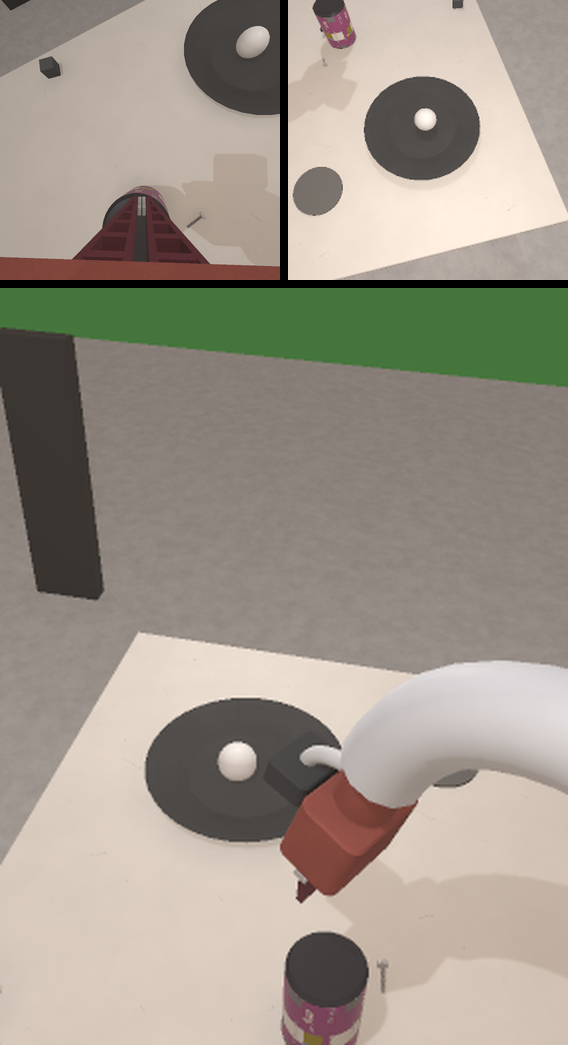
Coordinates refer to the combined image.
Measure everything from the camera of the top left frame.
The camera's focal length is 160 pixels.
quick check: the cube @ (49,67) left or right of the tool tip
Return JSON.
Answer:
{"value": "left"}
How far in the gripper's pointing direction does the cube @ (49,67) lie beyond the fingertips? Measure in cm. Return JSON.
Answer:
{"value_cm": 20.3}
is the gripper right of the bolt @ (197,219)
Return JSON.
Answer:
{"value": false}
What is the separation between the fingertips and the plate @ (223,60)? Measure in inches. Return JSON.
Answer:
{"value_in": 12.4}
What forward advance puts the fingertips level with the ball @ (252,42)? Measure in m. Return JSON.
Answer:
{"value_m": 0.162}
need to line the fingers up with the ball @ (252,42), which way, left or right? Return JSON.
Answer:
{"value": "right"}
